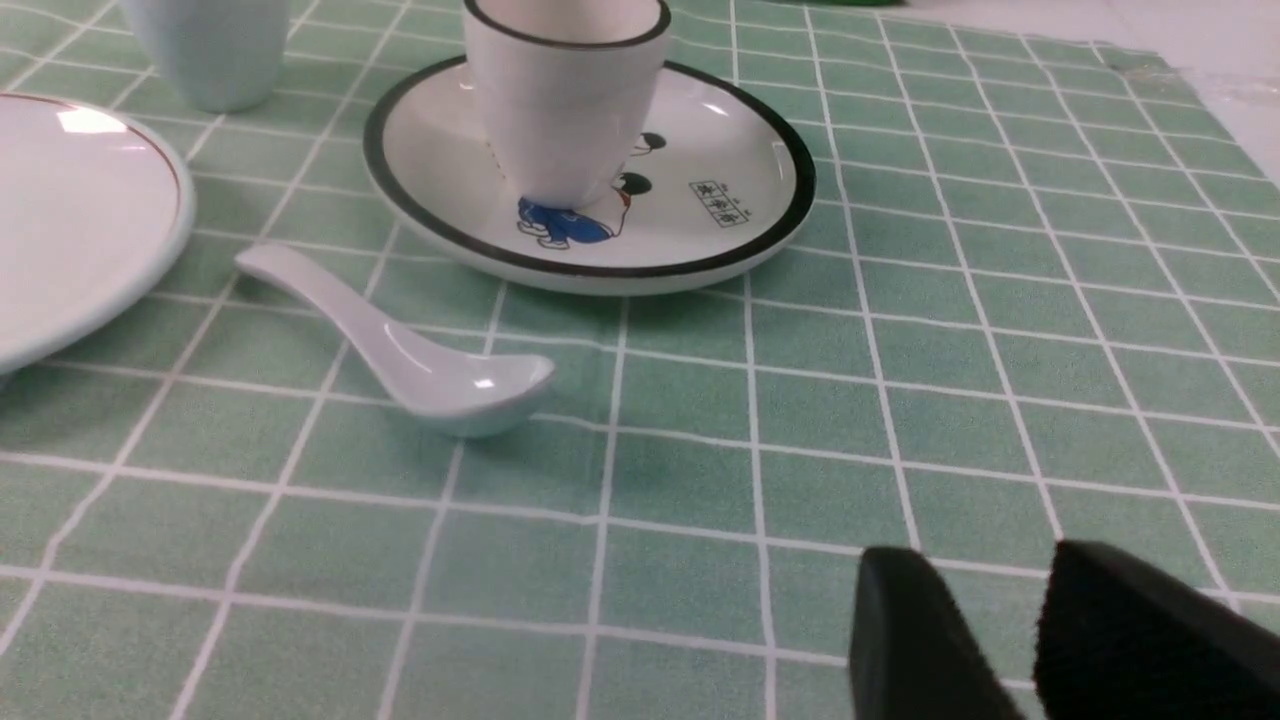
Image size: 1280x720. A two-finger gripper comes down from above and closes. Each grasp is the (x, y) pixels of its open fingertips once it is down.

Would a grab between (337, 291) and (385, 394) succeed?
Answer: No

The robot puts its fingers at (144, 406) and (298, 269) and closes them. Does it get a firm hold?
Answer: No

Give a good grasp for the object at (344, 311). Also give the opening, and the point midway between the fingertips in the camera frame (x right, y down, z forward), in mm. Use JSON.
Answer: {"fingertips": [[322, 389], [421, 322]], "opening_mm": 45, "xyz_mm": [-98, -8, 314]}

